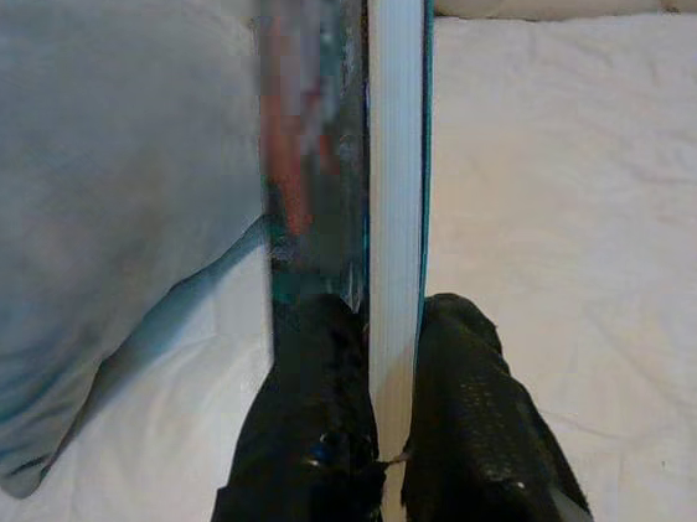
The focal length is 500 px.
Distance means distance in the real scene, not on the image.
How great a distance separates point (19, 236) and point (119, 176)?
67 millimetres

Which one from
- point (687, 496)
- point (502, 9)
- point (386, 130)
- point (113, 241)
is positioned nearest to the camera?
point (386, 130)

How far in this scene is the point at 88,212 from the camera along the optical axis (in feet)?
0.920

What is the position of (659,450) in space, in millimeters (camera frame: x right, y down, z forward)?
(159, 98, 261)

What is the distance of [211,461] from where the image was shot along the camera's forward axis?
0.904ft

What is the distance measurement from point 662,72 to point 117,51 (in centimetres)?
67.1

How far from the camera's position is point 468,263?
0.392 meters

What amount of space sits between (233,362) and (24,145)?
0.566ft

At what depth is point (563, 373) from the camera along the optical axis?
30.3cm

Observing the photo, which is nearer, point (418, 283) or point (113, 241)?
point (418, 283)

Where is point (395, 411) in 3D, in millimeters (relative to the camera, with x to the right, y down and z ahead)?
(7, 23, 76)

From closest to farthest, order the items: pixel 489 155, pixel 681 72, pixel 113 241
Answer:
pixel 113 241 → pixel 489 155 → pixel 681 72

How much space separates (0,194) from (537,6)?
38.59 inches

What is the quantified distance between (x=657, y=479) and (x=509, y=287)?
0.151 m

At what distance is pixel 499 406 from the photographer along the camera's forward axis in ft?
0.210

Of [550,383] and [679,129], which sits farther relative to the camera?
[679,129]

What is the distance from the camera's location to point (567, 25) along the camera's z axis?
0.884 m

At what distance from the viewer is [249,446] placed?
0.063 meters

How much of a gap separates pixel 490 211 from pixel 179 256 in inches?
10.38

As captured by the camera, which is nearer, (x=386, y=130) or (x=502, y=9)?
(x=386, y=130)

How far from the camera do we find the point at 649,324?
329 mm

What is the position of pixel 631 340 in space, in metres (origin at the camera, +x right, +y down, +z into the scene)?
(0.177, 0.050, 0.319)

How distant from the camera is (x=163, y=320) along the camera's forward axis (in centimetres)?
36.4
